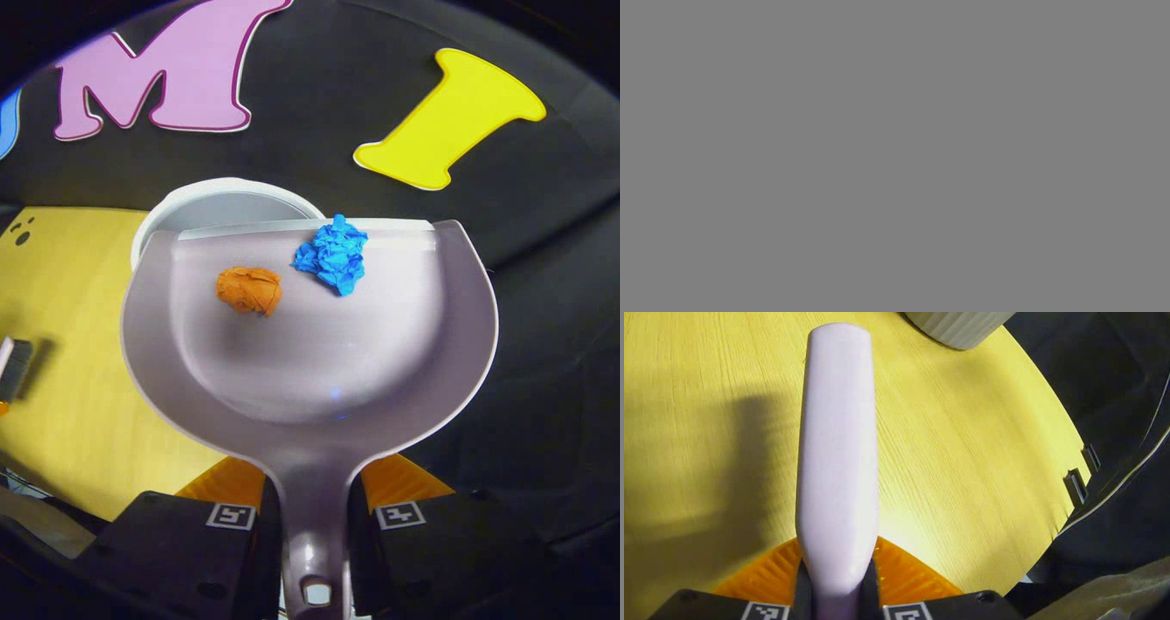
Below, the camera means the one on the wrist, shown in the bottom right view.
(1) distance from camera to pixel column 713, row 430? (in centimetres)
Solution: 16.4 cm
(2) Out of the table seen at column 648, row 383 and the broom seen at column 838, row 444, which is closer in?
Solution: the broom
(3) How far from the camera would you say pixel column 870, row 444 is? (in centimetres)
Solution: 12.2 cm
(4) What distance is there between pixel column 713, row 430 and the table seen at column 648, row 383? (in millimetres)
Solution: 77 mm
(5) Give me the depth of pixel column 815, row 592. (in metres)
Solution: 0.106 m
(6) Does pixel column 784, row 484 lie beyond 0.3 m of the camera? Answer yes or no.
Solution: no
